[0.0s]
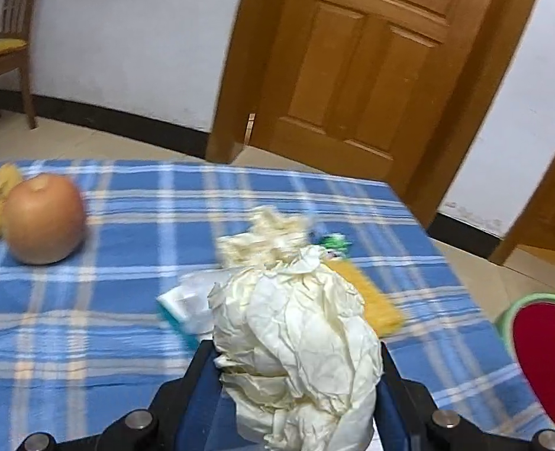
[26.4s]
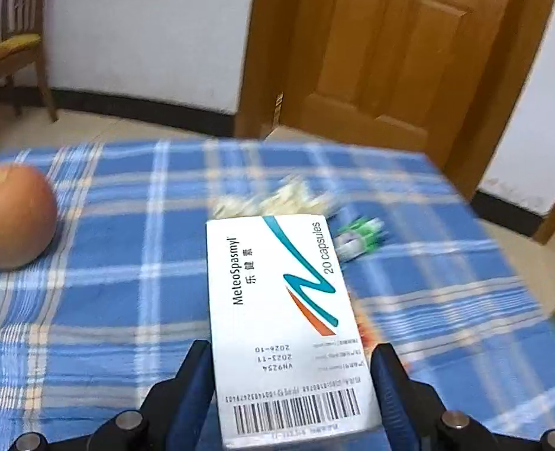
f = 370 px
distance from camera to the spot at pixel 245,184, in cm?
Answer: 30.5 cm.
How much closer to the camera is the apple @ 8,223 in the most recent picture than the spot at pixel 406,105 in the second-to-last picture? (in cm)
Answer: 123.9 cm.
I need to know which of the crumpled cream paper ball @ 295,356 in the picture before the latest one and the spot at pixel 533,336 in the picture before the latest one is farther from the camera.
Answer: The spot at pixel 533,336 in the picture before the latest one.
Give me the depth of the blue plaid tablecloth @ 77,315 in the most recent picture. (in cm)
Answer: 18.6 cm.
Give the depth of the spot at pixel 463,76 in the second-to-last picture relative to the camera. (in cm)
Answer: 123.4 cm.
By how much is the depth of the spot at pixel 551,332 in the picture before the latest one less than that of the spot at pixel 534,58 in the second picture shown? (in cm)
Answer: 52.5 cm.
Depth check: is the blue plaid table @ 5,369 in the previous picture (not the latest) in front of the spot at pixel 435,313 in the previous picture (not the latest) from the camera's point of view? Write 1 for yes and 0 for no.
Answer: 1
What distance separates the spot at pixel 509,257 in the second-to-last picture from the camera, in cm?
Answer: 153.5 cm.
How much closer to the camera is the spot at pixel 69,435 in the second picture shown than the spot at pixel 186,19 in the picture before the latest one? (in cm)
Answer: 107.6 cm.
